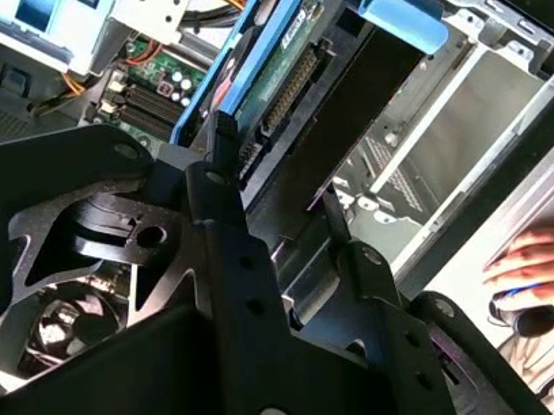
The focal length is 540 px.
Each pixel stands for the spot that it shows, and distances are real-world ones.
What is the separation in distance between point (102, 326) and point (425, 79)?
1.151ft

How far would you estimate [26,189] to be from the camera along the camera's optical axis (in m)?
0.084

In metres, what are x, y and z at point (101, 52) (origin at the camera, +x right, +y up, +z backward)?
(-0.098, 0.087, -0.293)

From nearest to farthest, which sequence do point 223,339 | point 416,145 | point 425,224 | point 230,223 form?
point 223,339, point 230,223, point 425,224, point 416,145

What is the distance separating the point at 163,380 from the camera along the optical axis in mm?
72

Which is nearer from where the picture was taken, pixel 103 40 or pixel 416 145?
pixel 103 40

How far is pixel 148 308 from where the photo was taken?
107 mm

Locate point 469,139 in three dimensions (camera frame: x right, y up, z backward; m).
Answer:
(0.134, 0.048, -0.388)

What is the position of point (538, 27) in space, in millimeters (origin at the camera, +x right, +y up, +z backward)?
(134, 93, -287)

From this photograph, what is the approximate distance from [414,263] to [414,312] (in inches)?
9.36

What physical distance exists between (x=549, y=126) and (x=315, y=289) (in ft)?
0.767

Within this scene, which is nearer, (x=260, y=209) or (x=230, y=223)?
(x=230, y=223)

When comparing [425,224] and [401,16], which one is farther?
[425,224]

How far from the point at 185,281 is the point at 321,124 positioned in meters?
0.062

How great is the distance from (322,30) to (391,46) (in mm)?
17

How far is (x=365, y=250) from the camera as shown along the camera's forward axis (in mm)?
134

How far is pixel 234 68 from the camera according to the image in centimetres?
18.0

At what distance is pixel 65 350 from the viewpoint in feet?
1.423

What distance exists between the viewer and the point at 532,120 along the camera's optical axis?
0.313 metres

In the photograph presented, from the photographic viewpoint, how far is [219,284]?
0.277 feet

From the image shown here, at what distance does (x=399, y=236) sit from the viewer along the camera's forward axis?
0.390m

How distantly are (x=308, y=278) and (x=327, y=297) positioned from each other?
13 mm

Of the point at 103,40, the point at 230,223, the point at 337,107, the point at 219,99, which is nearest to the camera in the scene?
the point at 230,223
